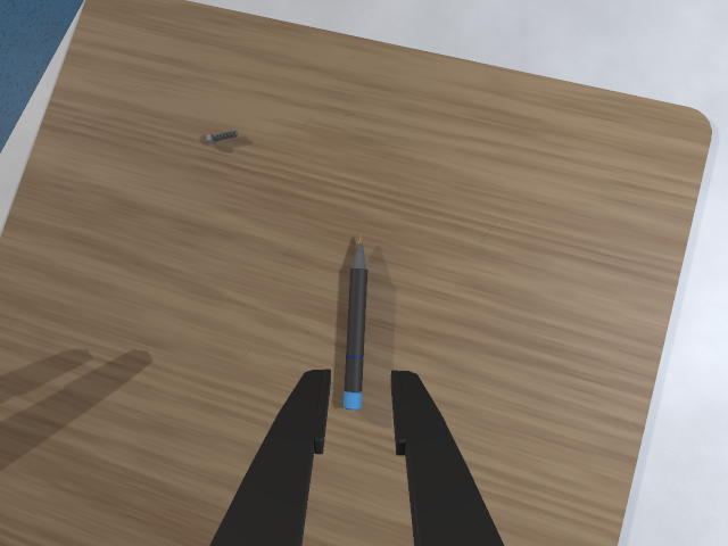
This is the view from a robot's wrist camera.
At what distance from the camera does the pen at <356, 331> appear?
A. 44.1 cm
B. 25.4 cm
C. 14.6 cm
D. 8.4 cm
B
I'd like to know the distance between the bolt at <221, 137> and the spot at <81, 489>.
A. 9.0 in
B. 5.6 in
A
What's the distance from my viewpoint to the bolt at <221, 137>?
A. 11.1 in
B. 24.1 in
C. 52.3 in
A
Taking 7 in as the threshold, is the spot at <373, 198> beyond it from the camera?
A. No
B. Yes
B
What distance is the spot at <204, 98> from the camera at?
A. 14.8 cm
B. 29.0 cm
B
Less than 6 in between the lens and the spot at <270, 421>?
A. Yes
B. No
B
